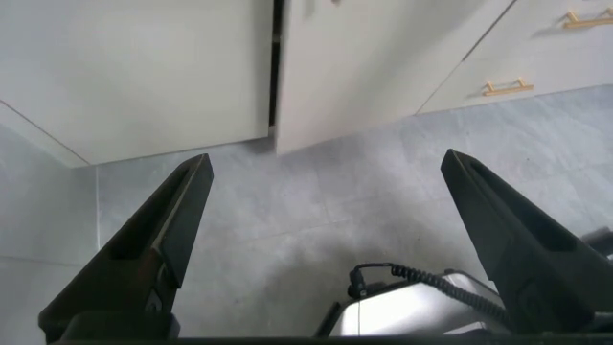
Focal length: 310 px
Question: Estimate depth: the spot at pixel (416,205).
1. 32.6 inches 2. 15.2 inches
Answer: 1.

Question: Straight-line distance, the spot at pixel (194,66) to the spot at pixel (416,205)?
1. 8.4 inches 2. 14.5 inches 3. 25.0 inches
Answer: 3.

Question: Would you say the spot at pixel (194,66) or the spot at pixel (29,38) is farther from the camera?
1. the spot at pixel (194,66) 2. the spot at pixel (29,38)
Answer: 1.

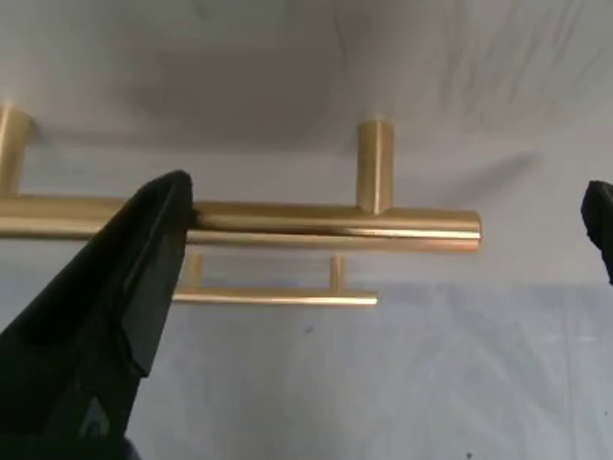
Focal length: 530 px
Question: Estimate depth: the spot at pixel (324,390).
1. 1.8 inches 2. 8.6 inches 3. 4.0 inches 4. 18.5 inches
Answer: 4.

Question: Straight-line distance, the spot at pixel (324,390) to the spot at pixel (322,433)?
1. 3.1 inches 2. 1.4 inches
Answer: 2.

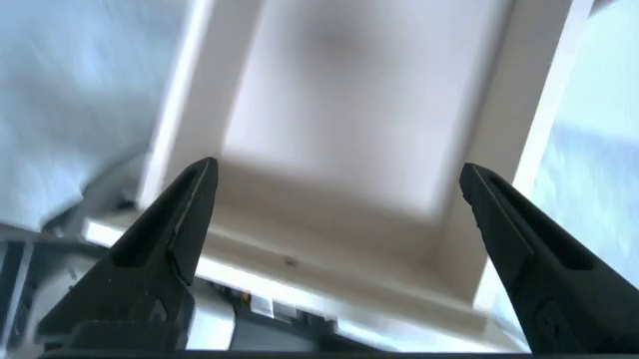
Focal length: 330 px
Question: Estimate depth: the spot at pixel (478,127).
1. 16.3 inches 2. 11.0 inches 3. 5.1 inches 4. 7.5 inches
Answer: 1.

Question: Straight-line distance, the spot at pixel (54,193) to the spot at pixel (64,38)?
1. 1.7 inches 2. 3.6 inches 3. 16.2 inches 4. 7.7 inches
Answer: 3.

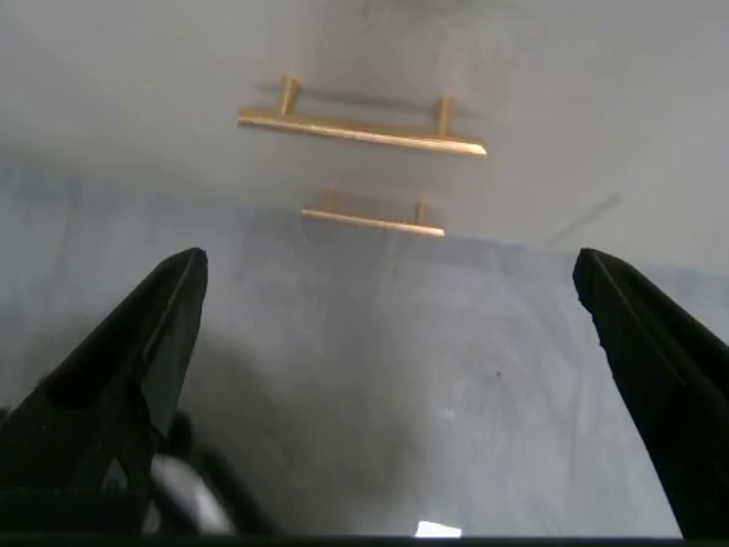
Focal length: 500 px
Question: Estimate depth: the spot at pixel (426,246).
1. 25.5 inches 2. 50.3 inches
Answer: 1.

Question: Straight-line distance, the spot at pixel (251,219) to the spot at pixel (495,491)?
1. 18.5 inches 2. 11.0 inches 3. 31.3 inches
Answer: 1.

